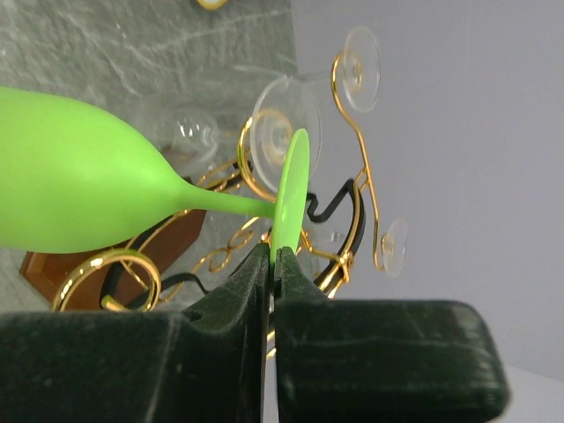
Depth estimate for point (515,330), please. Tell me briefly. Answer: Along the camera's viewing axis, point (515,330) is 56.9 centimeters out.
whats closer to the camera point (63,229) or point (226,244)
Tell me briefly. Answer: Out of point (63,229) and point (226,244), closest to the camera is point (63,229).
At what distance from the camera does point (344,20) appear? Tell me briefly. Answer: The z-distance from the camera to point (344,20) is 57.9 centimeters.
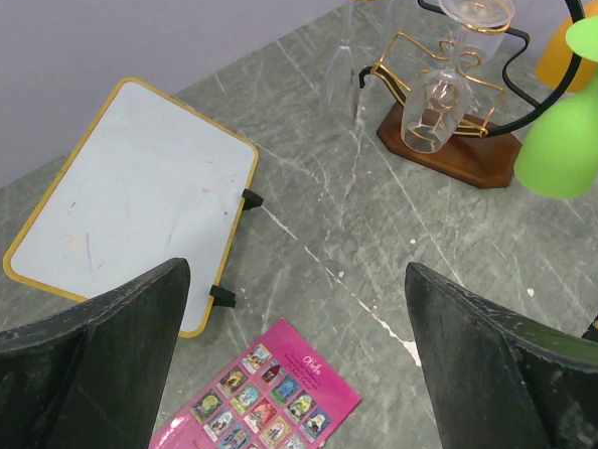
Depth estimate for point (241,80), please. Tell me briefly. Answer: Along the camera's viewing axis, point (241,80) is 72.3 centimeters out.
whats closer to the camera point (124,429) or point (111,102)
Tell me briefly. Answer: Out of point (124,429) and point (111,102), closest to the camera is point (124,429).
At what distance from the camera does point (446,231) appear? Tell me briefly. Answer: The z-distance from the camera to point (446,231) is 55.1 centimeters.
